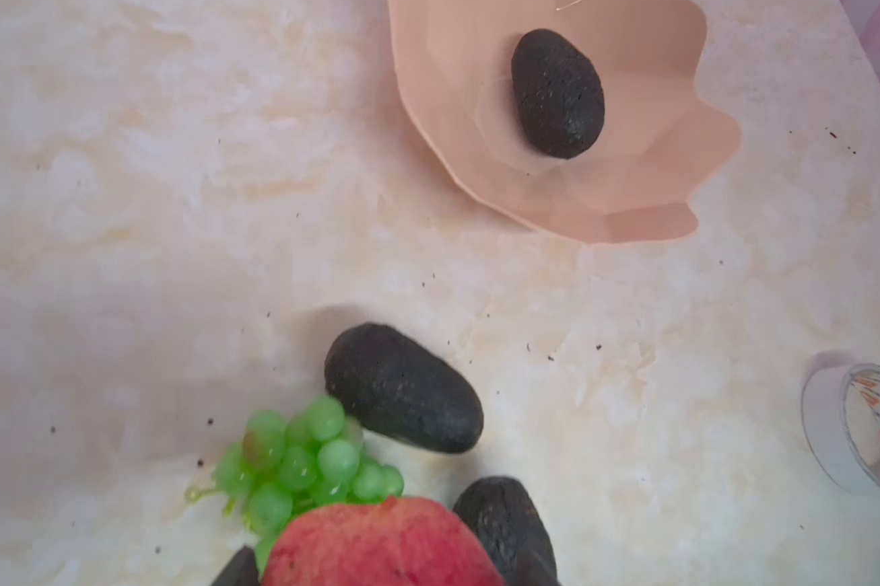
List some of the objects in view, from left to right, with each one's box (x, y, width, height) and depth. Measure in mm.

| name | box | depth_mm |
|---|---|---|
| green grape bunch | [191, 394, 213, 179] | 197 |
| black oval fruit | [325, 323, 158, 130] | 226 |
| black oval fruit | [452, 476, 104, 109] | 227 |
| black oval fruit | [511, 29, 94, 130] | 297 |

